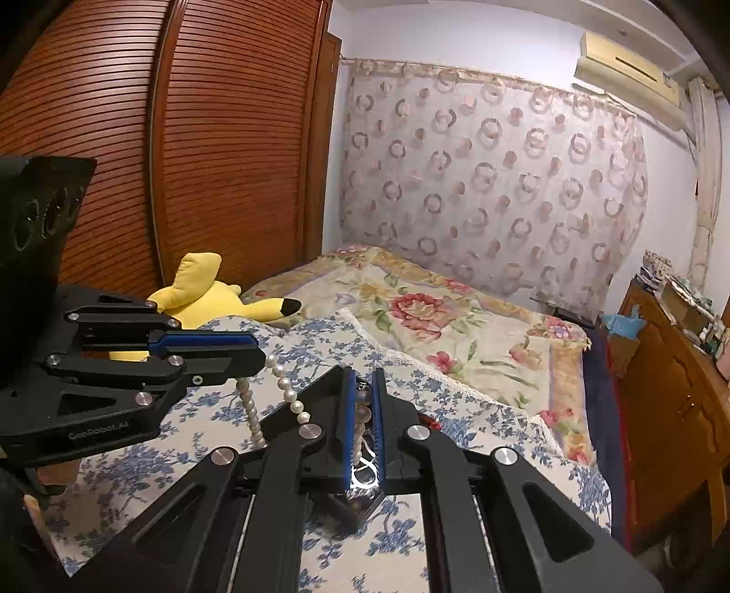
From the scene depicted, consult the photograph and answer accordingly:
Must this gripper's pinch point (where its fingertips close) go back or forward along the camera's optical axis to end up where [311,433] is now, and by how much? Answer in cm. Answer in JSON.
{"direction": "back", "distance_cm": 5.2}

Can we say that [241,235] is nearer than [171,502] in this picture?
No

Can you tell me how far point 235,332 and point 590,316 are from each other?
2.244 metres

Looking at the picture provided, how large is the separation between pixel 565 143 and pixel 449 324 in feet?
4.984

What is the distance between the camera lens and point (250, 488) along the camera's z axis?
6.2 cm

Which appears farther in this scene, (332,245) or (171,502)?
(332,245)

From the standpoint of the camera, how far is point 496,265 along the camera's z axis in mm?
1844

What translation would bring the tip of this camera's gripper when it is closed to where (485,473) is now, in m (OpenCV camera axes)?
(0.034, 0.011, -0.064)

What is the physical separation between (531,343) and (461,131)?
4.797ft

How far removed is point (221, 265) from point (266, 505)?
1058 millimetres

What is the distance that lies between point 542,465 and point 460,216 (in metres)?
1.836

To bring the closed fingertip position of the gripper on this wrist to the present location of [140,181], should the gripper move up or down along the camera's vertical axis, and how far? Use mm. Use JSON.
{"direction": "up", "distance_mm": 411}

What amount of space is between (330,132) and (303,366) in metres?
2.068

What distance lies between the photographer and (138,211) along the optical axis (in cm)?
60.3

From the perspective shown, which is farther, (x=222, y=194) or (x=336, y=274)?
(x=336, y=274)

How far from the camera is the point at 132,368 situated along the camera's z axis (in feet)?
0.274

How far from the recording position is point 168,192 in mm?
645

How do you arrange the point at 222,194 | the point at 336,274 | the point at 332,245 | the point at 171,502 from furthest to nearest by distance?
the point at 332,245 → the point at 336,274 → the point at 222,194 → the point at 171,502

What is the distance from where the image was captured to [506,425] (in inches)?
20.00

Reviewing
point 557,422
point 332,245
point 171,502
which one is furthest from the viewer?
point 332,245

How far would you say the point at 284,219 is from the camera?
118.0 centimetres

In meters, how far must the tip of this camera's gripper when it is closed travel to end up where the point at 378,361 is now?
0.625

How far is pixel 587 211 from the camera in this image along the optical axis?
4.396 ft

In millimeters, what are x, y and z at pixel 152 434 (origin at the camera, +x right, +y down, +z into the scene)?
(-82, 49, 78)

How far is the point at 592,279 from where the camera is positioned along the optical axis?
1475 mm

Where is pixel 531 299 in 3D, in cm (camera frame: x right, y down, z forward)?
(123.4, -6.3, 180.5)

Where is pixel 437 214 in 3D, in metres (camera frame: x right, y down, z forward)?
(0.531, -0.675, 1.898)
